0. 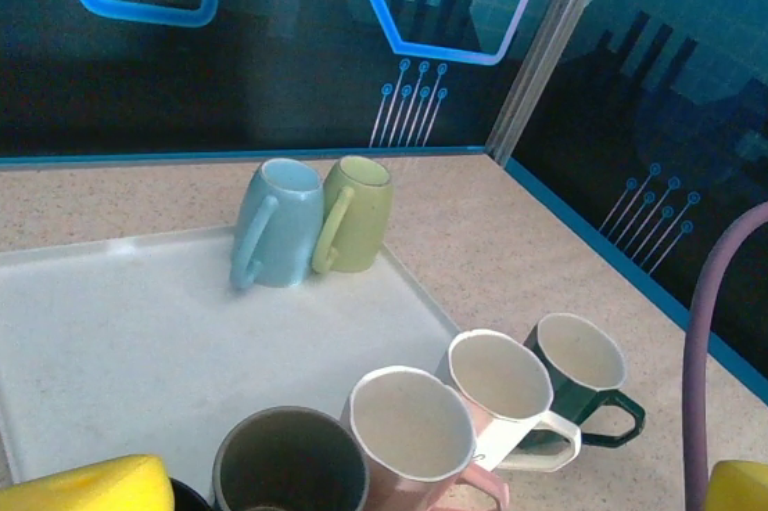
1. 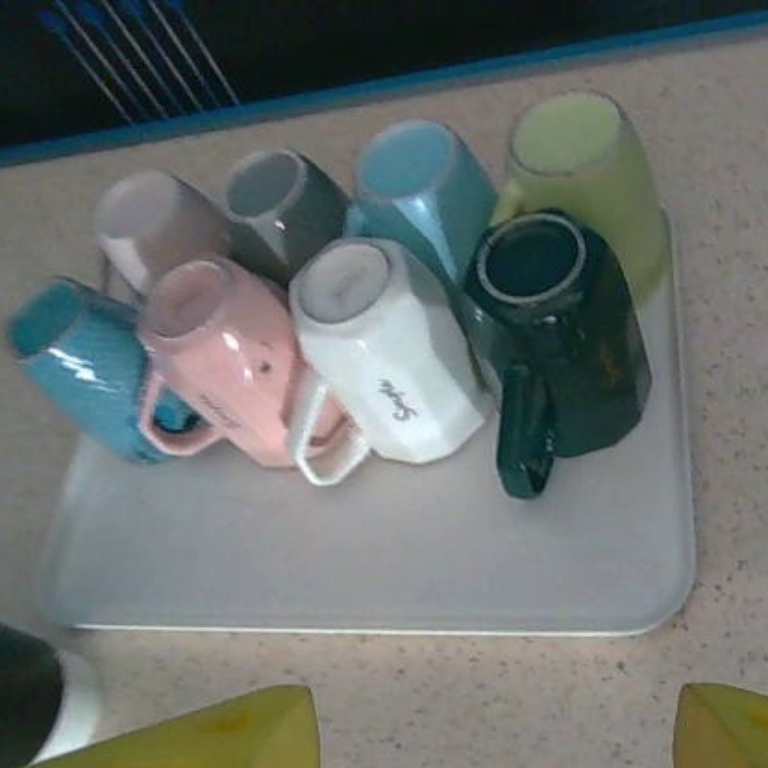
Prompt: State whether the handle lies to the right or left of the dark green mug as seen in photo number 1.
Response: left

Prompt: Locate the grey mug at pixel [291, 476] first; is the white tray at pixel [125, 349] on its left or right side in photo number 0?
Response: left

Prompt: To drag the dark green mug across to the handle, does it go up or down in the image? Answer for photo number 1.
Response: down

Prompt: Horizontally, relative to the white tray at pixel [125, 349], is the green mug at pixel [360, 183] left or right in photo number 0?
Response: right

